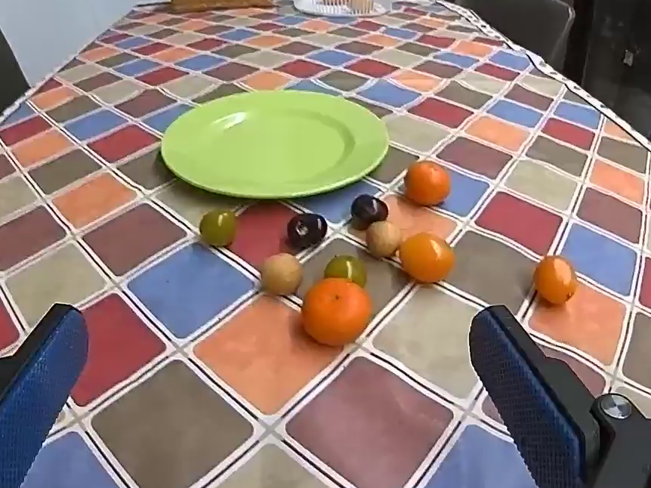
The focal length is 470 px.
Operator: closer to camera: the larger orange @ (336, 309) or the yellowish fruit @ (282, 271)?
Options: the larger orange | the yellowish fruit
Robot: the larger orange
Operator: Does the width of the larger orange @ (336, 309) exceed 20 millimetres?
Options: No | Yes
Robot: Yes
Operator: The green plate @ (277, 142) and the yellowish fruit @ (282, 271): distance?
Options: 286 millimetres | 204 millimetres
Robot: 204 millimetres
